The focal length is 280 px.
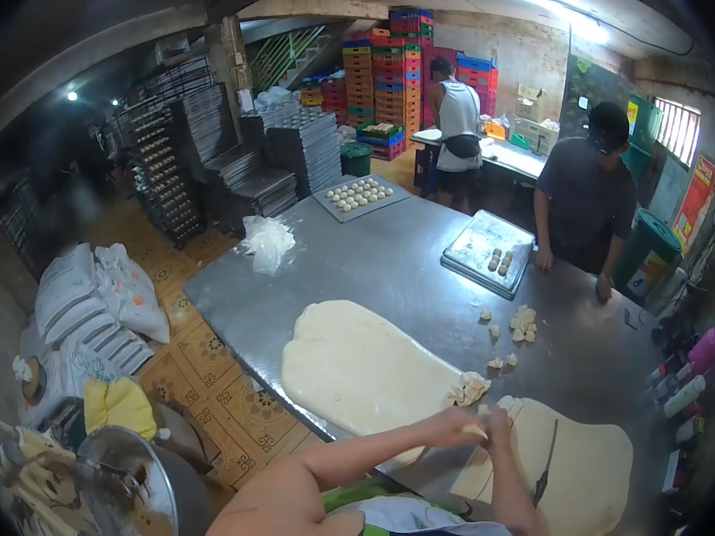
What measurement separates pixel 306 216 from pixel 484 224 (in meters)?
0.890

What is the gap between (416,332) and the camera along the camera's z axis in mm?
863

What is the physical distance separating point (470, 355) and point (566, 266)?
69.2 cm

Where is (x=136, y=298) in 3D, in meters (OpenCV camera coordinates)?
(-1.697, 0.229, 1.599)

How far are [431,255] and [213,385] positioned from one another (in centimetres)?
159.1

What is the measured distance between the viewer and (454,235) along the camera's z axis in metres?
1.196

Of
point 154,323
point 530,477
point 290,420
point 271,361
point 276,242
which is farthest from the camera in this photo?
point 154,323

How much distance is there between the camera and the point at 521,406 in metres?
0.615

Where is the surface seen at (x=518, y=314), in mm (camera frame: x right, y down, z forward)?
(590, 168, 874)

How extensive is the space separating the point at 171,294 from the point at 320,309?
80.26 inches

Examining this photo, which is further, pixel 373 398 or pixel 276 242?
pixel 276 242

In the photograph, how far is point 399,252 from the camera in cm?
114.6

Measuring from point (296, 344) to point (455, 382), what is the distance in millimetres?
494

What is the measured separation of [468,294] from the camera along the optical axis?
975 mm

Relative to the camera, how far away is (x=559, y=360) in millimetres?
752

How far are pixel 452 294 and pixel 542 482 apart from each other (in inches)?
29.20

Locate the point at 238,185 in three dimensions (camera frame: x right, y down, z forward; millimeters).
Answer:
(-924, -654, 1941)

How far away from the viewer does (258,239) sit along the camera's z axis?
113.6 centimetres

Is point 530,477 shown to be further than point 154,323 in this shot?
No

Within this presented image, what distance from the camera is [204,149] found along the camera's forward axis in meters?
1.991

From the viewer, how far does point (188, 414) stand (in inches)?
53.88

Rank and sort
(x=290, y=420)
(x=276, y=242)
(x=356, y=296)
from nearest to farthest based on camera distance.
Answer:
(x=356, y=296), (x=276, y=242), (x=290, y=420)

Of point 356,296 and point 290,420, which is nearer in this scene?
point 356,296
